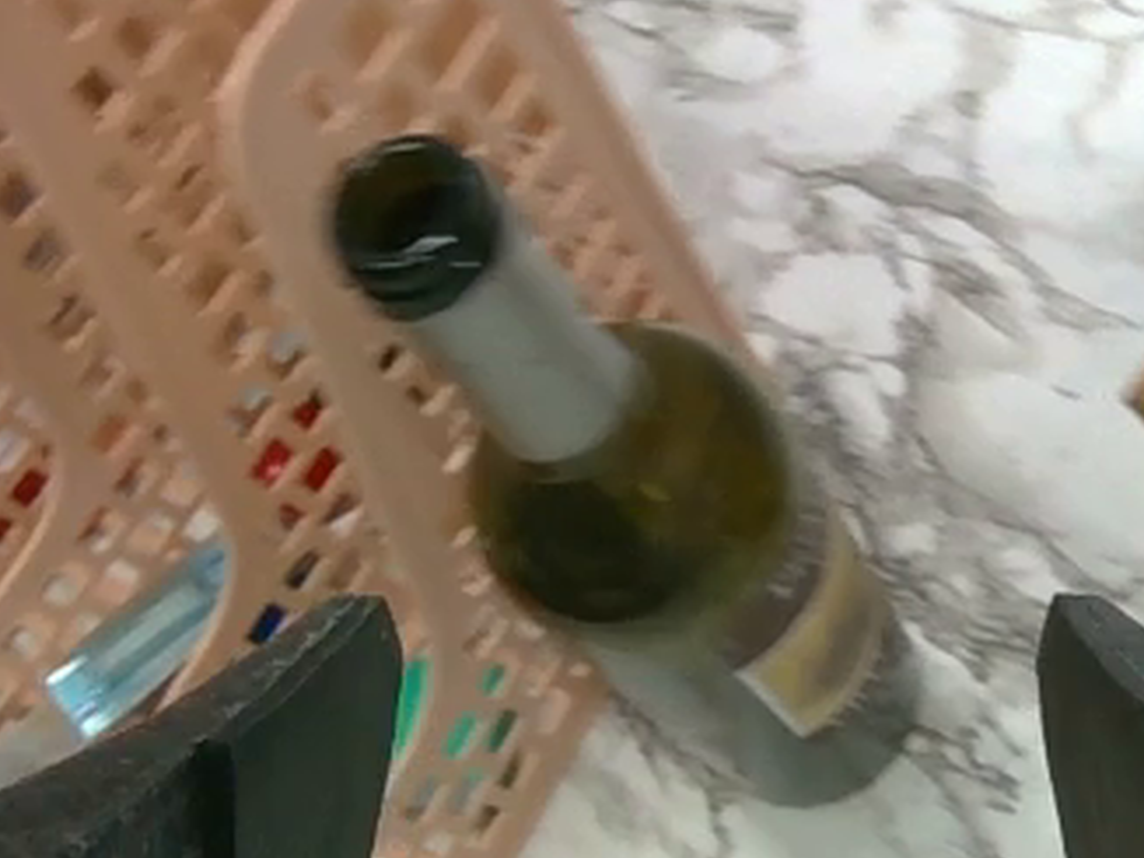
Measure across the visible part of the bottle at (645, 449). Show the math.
Actual span ≈ 6.7 cm
Edges: (484, 551), (753, 381)
Span in pixels = √((753 − 484)² + (551 − 381)²) = 318 px
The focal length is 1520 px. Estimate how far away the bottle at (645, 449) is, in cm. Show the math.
Distance = focal length × actual span ÷ span in pixels = 1520 × 6.7 ÷ 318 = 32.0 cm
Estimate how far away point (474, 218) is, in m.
0.236
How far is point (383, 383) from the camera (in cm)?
35.2
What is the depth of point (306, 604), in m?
0.484
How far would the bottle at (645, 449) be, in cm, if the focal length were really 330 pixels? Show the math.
Distance = focal length × actual span ÷ span in pixels = 330 × 6.7 ÷ 318 = 7.0 cm
